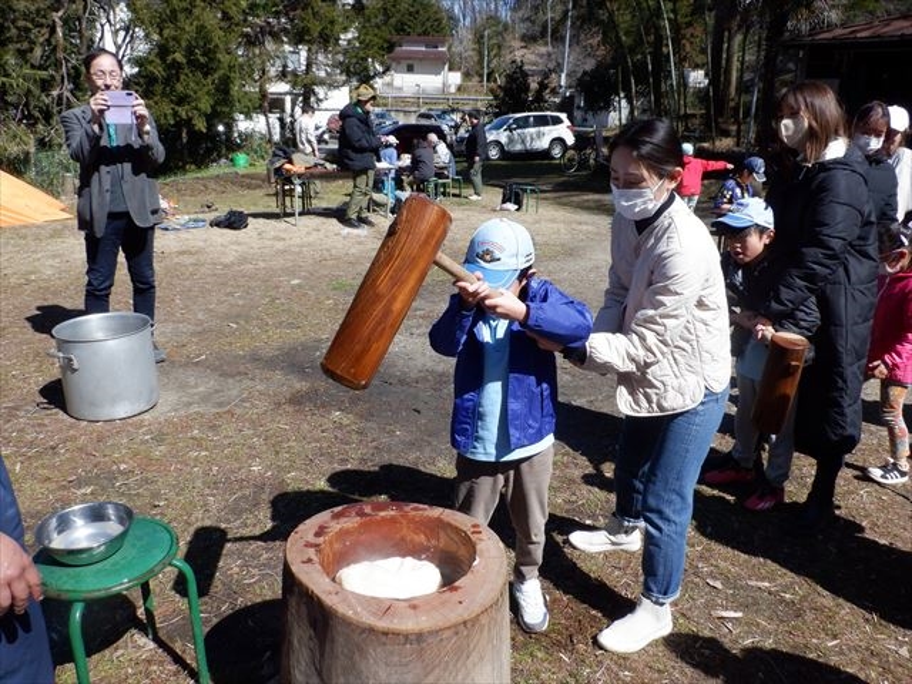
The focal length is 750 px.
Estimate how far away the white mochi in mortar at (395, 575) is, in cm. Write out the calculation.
Endpoints: (335, 577), (442, 577)
True size ≈ 29.5 cm
Size in the image = 442 − 335 = 107 px
Depth = focal length × true size / size in the image = 750 × 29.5 / 107 = 206.8 cm
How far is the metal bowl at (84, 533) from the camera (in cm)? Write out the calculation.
Endpoints: (36, 541), (134, 516)
True size ≈ 31.7 cm
Size in the image = √((134 − 36)² + (541 − 516)²) = 101 px
Depth = focal length × true size / size in the image = 750 × 31.7 / 101 = 235.4 cm
